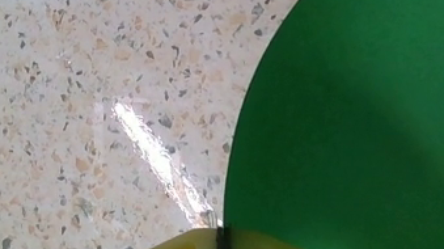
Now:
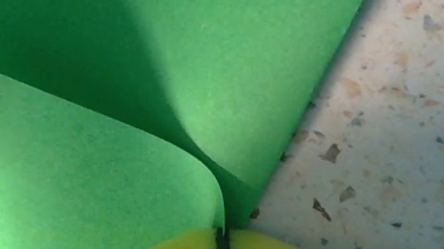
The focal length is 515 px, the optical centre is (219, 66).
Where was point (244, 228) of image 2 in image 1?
on the gripper
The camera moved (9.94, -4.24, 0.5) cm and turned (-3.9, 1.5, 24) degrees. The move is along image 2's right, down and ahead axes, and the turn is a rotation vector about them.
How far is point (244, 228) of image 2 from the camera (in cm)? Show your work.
Same point in image 1: it moves with the camera, so can't triangulate
Depth by eye ≈ 9.2 cm
